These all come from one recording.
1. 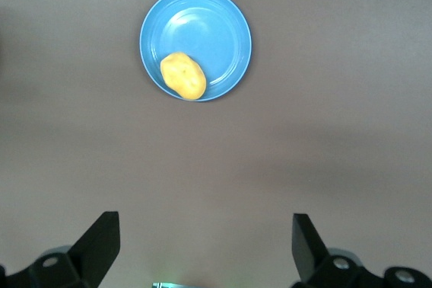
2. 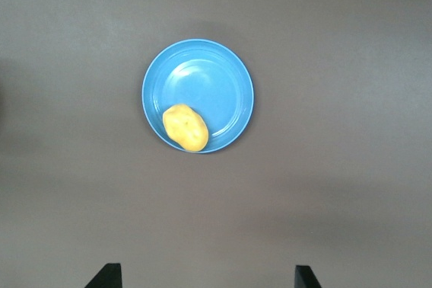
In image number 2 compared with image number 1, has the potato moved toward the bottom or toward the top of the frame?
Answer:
toward the bottom
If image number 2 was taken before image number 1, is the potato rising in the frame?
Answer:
yes
